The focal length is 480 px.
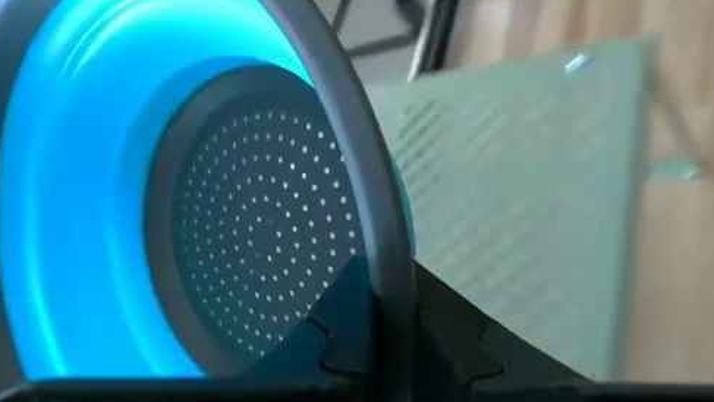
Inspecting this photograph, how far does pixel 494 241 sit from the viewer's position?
0.231 meters

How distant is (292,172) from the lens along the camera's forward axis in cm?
15.5

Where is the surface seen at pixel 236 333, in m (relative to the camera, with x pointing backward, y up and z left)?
(-0.178, -0.050, 0.046)

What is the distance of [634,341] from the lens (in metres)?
0.312

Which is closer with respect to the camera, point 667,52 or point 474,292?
point 474,292

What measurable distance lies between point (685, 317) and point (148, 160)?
1.060 ft

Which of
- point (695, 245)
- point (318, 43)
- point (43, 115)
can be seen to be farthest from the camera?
point (695, 245)

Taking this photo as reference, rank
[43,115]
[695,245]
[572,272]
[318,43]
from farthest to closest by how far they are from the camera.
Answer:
1. [695,245]
2. [572,272]
3. [43,115]
4. [318,43]

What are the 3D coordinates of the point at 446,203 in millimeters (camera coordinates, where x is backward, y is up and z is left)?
(-259, -1, -48)

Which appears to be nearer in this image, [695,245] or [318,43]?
[318,43]

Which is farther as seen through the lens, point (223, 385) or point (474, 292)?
point (474, 292)

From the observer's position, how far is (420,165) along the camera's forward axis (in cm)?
28.3

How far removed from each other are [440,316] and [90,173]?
6.83 inches

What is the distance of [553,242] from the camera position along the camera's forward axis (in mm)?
214

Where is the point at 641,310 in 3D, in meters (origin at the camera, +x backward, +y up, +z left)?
(-0.317, -0.072, -0.188)

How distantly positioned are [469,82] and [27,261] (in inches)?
9.55

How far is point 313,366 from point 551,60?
23.9 centimetres

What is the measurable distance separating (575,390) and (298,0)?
0.077m

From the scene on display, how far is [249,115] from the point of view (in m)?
0.165

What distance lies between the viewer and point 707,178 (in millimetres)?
322

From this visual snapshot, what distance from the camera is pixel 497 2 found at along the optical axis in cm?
51.0

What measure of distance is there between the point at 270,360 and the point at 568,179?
7.67 inches

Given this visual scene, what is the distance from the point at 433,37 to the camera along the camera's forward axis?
542 mm
